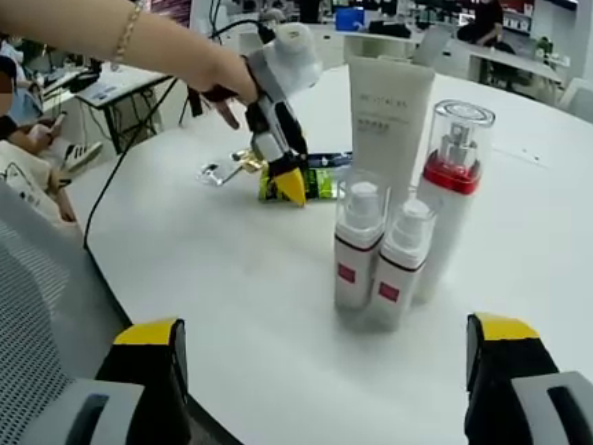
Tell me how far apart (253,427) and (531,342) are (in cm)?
18.3

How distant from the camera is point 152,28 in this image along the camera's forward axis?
0.718 ft

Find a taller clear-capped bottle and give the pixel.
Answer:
(451, 192)

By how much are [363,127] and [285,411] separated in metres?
0.213

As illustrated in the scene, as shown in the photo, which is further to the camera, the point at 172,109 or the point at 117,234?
the point at 172,109

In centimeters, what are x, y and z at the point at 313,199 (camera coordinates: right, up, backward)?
(2.1, 2.9, -36.6)

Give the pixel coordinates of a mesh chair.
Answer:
(2, 316)

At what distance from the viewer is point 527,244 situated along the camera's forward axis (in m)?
0.265

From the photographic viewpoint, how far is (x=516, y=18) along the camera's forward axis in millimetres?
2977

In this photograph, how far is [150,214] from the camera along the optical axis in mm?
369

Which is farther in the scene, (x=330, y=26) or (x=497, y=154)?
(x=330, y=26)

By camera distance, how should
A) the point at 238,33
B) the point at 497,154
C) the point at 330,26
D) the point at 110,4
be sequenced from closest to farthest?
the point at 110,4 < the point at 497,154 < the point at 330,26 < the point at 238,33

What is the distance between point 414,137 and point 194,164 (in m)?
0.384

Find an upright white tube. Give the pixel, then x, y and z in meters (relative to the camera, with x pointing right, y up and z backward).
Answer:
(388, 123), at (0.061, 0.066, -0.180)

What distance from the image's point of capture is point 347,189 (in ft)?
0.580

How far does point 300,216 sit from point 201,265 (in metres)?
0.127

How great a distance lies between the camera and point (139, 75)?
56.6 cm

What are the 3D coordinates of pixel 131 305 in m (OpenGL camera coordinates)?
(-0.170, -0.087, -0.256)

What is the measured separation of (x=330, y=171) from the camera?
0.384 m

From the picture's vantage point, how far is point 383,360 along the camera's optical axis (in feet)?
0.665
